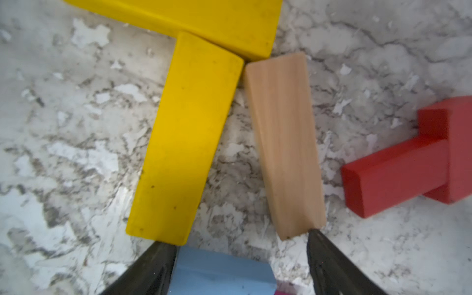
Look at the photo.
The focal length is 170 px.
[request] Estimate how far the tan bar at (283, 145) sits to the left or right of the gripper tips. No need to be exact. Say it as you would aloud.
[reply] two centimetres to the right
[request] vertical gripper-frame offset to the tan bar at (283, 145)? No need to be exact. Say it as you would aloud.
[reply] five centimetres up
